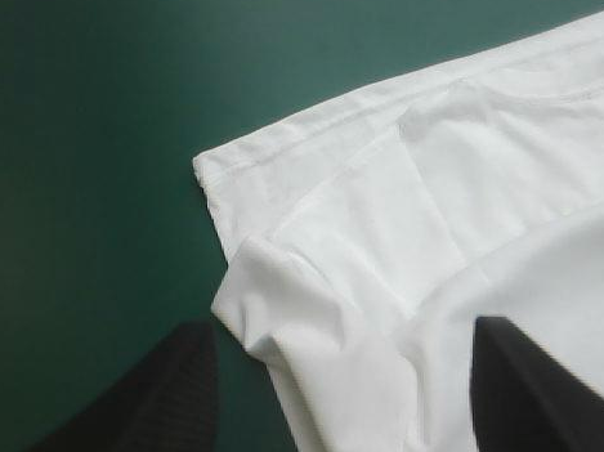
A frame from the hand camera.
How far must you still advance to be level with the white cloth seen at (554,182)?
about 28.2 cm

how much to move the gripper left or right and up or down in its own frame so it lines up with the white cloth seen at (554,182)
right: 13.8 cm, then down: 6.4 cm

